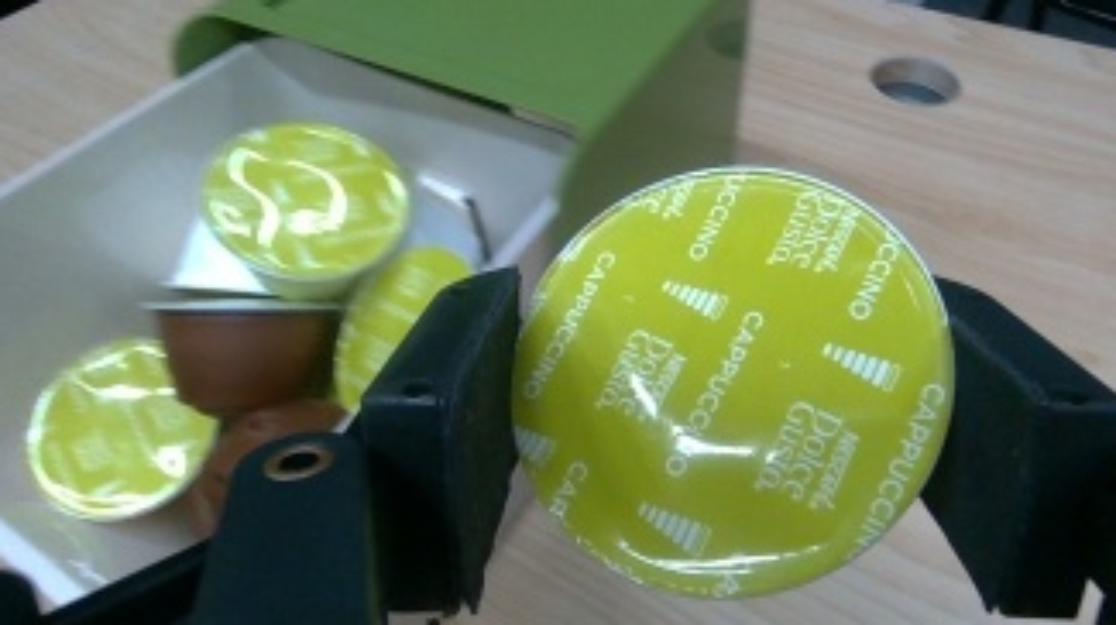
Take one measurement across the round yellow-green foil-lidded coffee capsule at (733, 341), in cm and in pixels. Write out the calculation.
Actual span ≈ 4.9 cm
Edge pixels: (733, 169), (733, 595)
Span in pixels = 595 - 169 = 426 px
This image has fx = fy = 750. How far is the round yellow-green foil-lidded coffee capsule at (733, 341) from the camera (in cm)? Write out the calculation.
Distance = focal length × actual span / span in pixels = 750 × 4.9 / 426 = 8.6 cm
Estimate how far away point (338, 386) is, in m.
0.215
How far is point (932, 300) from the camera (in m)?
0.084
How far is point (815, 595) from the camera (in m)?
0.236
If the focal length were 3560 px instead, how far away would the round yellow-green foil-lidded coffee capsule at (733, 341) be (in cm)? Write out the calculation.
Distance = focal length × actual span / span in pixels = 3560 × 4.9 / 426 = 40.9 cm
